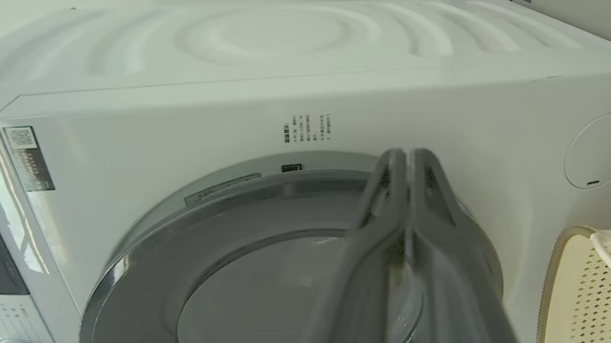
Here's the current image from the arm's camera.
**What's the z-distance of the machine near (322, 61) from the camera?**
Roughly 46.6 centimeters.

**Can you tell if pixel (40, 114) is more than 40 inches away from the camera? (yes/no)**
No.

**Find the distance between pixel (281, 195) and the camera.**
Roughly 40.7 centimeters.

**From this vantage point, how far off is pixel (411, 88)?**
Roughly 39.8 centimeters.

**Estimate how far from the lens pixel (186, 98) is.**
Roughly 40.1 centimeters.

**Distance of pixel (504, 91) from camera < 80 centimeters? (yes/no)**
Yes.

